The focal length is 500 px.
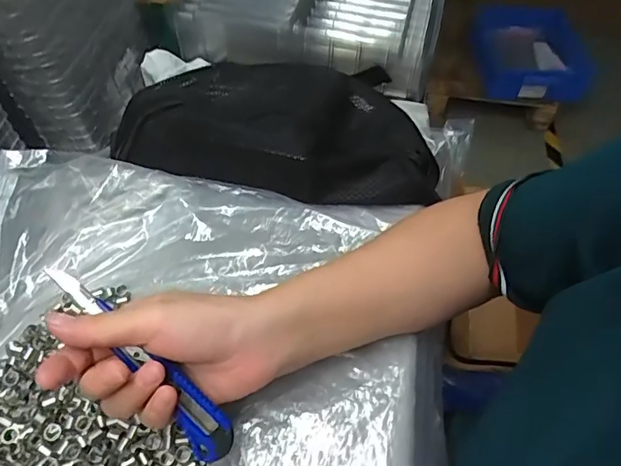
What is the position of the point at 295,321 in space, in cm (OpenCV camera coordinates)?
(-0.9, 5.2, 29.7)

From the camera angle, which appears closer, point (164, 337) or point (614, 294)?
point (614, 294)

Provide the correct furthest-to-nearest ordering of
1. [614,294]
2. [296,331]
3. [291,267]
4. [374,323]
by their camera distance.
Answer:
[291,267]
[374,323]
[296,331]
[614,294]

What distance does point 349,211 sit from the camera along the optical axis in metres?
0.441

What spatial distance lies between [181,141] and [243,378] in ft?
0.733

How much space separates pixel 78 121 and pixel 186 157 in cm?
9.6

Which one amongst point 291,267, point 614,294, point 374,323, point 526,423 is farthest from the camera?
point 291,267

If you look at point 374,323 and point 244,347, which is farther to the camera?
point 374,323

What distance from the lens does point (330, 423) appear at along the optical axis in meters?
0.333

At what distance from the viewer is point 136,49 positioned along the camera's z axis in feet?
1.671

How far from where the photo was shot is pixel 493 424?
11.69 inches

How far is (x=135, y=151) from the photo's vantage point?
1.444 ft

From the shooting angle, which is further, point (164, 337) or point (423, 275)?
point (423, 275)

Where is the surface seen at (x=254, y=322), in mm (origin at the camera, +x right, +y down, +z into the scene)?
(-32, 51, 285)

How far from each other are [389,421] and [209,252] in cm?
19.0

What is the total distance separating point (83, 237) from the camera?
418 millimetres

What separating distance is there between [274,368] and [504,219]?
182 mm

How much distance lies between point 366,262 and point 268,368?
0.096m

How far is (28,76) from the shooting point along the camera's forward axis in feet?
1.317

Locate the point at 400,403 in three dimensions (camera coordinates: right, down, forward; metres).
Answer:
(0.061, 0.115, 0.338)

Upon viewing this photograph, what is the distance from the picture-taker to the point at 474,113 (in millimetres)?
1562

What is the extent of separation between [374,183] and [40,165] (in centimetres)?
26.6

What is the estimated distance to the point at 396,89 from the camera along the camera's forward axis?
20.30 inches
